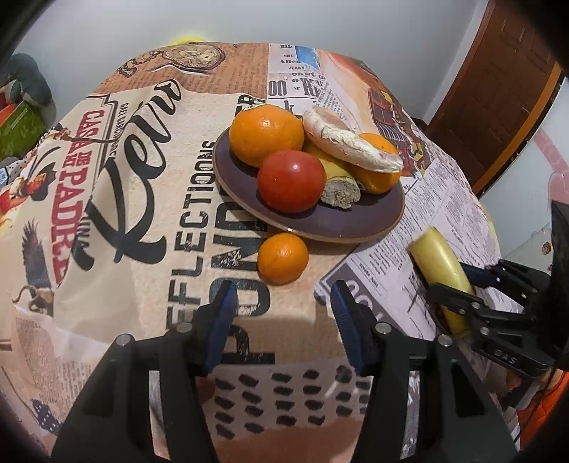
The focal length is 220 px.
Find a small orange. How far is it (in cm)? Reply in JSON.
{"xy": [282, 257], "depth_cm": 13.1}
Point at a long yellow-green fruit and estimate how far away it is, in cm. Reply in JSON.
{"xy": [440, 271], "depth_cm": 15.1}
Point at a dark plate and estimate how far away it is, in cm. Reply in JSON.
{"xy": [355, 228], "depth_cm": 16.8}
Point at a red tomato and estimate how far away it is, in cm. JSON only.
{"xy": [292, 179], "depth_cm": 14.1}
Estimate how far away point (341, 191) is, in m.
0.171
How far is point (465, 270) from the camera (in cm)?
15.3
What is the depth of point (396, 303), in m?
0.151
